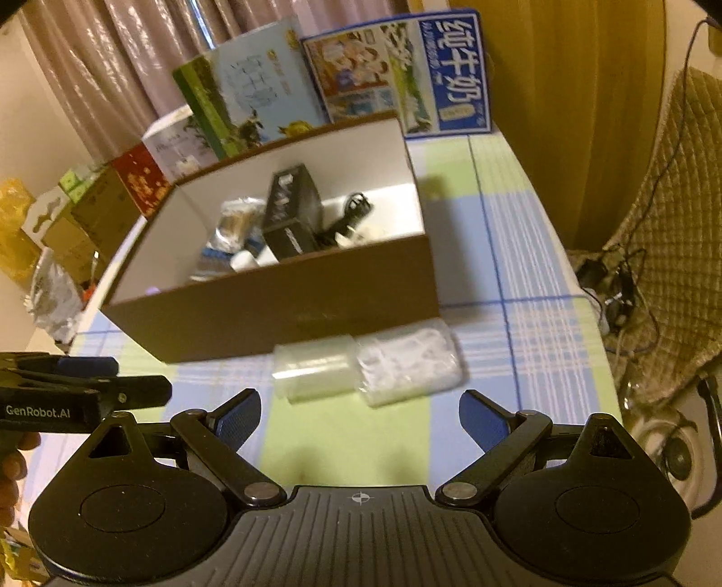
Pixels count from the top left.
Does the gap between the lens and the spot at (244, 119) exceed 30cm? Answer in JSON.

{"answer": true}

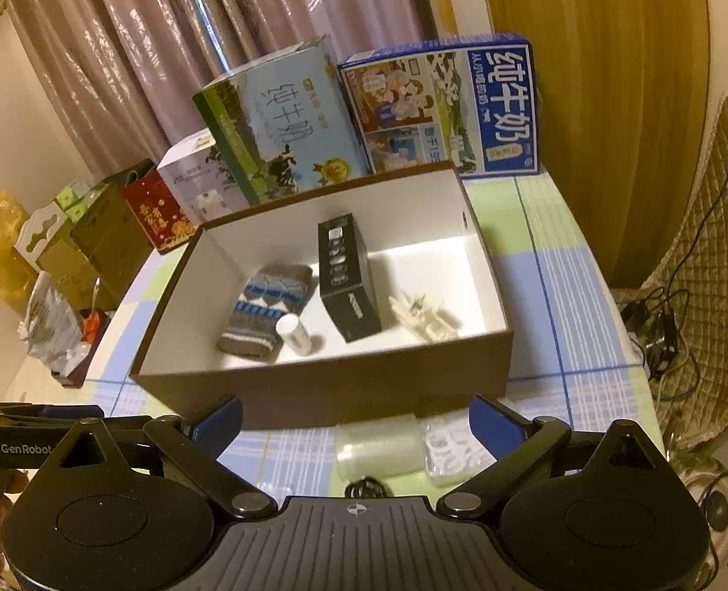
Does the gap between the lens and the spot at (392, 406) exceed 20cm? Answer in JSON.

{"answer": true}

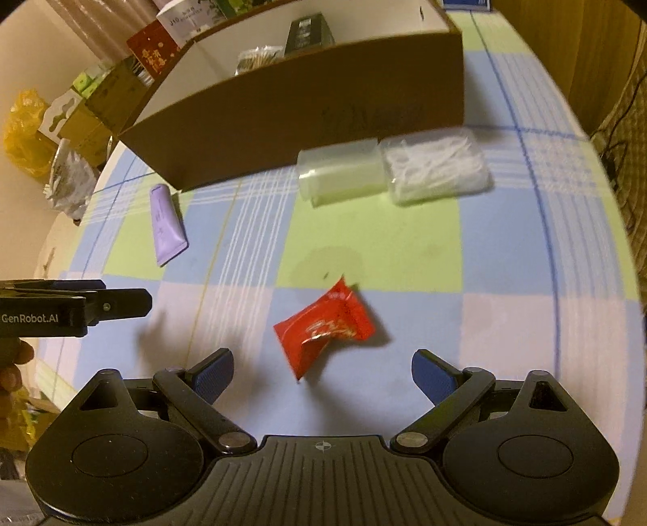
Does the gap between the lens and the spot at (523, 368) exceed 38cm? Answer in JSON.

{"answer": false}

